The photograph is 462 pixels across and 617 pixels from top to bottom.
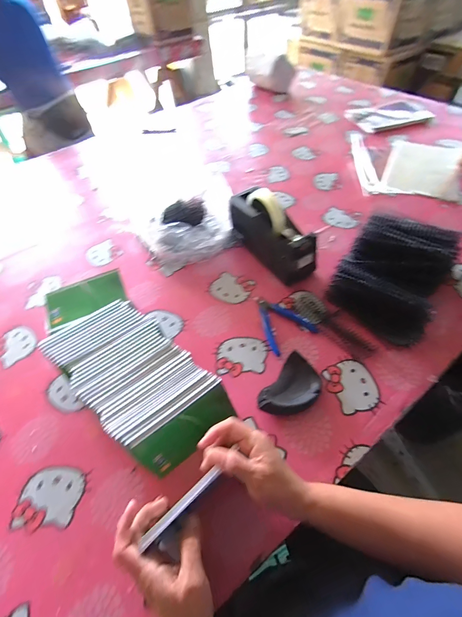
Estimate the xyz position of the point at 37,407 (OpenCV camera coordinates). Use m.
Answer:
(-0.301, 0.154, 0.452)

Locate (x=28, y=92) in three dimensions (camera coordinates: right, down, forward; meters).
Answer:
(-0.913, -0.972, 1.313)

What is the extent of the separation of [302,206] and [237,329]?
1.263 feet

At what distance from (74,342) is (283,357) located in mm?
320

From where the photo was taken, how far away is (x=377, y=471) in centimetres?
115.9

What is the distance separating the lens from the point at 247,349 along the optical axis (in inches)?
19.14

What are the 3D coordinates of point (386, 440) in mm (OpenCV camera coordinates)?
(605, 514, 1132)

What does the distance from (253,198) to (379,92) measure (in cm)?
96.3

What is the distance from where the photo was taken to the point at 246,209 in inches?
21.90

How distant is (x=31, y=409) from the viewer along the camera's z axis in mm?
450

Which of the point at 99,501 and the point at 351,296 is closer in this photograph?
the point at 99,501

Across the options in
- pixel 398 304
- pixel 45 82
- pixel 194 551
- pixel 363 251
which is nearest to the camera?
pixel 194 551

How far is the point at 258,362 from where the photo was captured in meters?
0.470

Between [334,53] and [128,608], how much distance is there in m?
2.712

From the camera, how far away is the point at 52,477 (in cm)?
39.3

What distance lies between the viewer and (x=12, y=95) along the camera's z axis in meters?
1.295

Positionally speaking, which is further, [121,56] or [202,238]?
[121,56]

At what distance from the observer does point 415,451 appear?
1091mm

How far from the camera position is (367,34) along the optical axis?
1723 millimetres

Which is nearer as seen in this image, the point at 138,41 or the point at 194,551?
the point at 194,551

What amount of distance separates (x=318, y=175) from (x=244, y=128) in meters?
0.799

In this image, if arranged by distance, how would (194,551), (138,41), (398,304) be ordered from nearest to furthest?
(194,551) < (398,304) < (138,41)

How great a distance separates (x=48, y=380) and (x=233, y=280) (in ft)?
1.191
